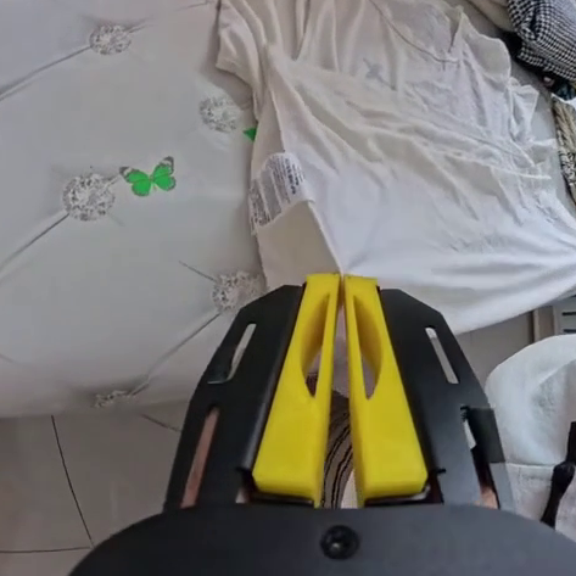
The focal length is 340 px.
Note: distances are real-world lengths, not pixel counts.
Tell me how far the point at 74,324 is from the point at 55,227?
0.206ft

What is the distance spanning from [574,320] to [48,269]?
2.40 meters

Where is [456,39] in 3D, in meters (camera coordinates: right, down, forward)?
(0.251, -0.396, 0.410)

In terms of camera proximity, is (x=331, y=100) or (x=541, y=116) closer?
(x=331, y=100)

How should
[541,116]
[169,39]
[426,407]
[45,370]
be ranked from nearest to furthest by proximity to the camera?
[426,407]
[45,370]
[169,39]
[541,116]

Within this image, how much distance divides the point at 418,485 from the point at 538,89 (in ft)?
3.21

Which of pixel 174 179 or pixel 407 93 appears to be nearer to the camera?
pixel 174 179

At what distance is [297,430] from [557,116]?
0.99 m

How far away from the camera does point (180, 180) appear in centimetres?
23.8

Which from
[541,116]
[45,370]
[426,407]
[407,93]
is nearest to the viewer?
[426,407]

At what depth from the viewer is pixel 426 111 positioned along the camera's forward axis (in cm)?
35.7

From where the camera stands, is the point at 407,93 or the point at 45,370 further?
the point at 407,93

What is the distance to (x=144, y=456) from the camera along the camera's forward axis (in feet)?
2.85

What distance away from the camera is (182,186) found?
0.24 metres

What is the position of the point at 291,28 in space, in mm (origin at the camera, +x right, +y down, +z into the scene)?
(-6, -268, 297)

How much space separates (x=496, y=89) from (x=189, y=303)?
1.898ft

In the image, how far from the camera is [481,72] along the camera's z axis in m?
0.44

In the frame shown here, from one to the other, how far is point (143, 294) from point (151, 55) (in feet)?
0.63

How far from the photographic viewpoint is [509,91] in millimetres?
461

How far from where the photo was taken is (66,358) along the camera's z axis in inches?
7.67

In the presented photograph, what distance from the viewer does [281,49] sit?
11.38 inches

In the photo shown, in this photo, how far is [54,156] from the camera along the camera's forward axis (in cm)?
19.9

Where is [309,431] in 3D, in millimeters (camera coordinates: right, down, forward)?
(4, 31, 71)
